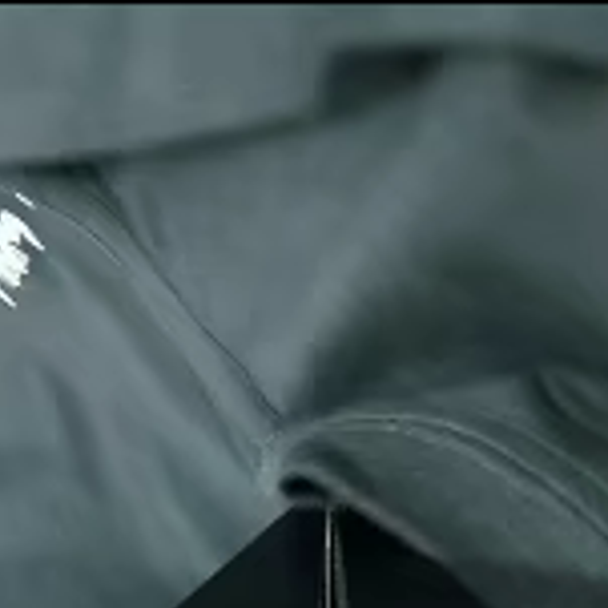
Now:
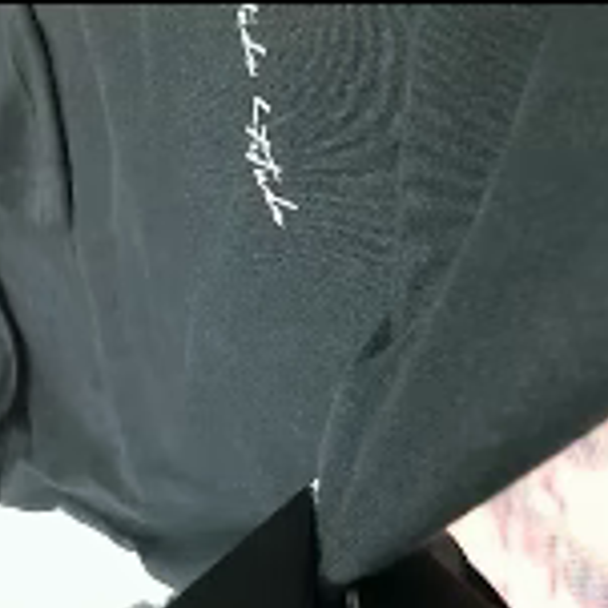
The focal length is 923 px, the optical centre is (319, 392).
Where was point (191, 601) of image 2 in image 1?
on the gripper
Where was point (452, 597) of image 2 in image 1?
on the gripper
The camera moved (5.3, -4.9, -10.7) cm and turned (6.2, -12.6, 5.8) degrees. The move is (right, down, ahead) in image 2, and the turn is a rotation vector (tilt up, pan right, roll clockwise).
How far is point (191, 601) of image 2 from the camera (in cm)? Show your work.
In image 1: it moves with the camera, so can't triangulate
Depth by eye ≈ 13.9 cm
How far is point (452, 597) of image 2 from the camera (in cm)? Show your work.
In image 1: it moves with the camera, so can't triangulate
Depth by eye ≈ 14.8 cm
